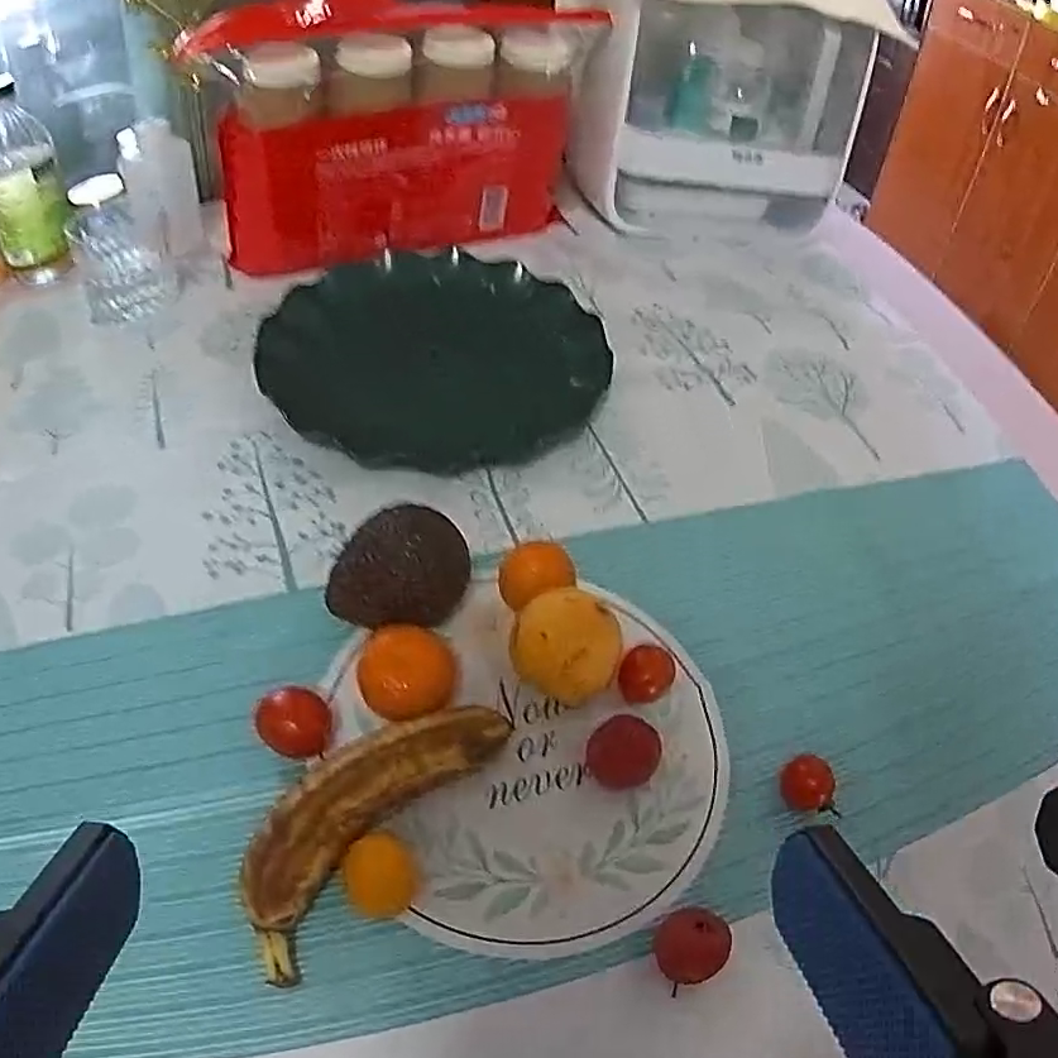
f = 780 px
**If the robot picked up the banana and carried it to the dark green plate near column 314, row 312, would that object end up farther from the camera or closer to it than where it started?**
farther

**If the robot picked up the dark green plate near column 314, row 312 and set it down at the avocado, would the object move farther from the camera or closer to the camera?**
closer

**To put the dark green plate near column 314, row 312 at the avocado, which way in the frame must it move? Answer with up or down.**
down

